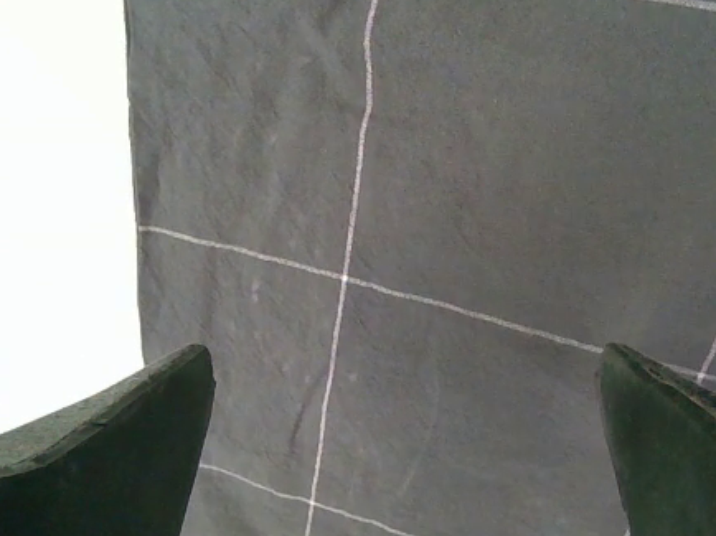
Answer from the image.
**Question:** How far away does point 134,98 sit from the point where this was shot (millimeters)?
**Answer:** around 186 millimeters

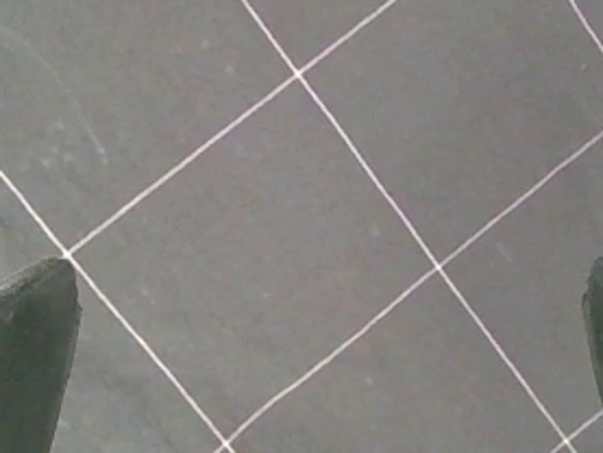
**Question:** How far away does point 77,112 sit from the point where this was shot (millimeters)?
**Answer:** around 282 millimeters

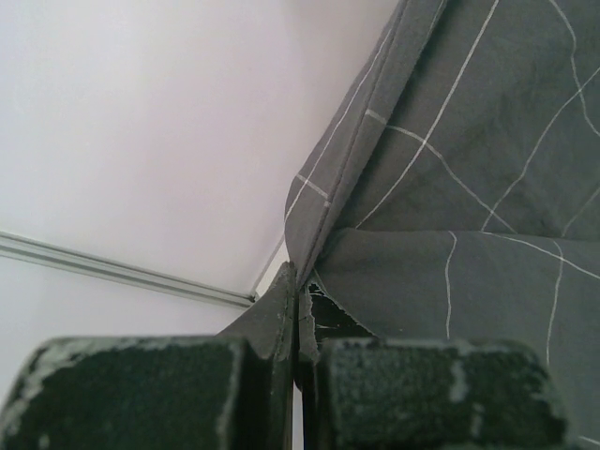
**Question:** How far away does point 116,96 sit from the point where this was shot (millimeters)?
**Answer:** around 642 millimeters

